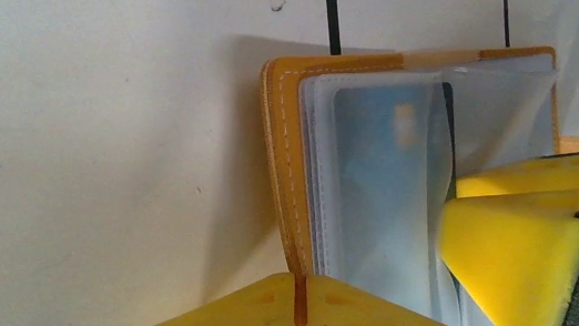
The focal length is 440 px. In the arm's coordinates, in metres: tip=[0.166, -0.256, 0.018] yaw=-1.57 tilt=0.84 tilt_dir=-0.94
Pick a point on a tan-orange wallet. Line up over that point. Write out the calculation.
Tan-orange wallet: at (283, 73)
Where the gripper would land: (268, 285)
Gap right in the picture ≈ -0.003 m
Gap up in the picture ≈ 0.048 m
Picture right, in the arm's axes = (cos(yaw), sin(yaw)) = (cos(-1.57), sin(-1.57)) = (0.001, -1.000)
Picture up, in the arm's axes = (-sin(yaw), cos(yaw)) = (1.000, 0.001)
Move = gap right · picture right + gap up · picture up = -0.003 · (0.001, -1.000) + 0.048 · (1.000, 0.001) = (0.048, 0.003) m
New position = tip + move = (0.166, -0.256) + (0.048, 0.003) = (0.214, -0.253) m
Length of the move = √(0.048² + 0.003²) = 0.048 m
Lined up to begin with (within 0.02 m)? 0.048 ≥ 0.02, so no
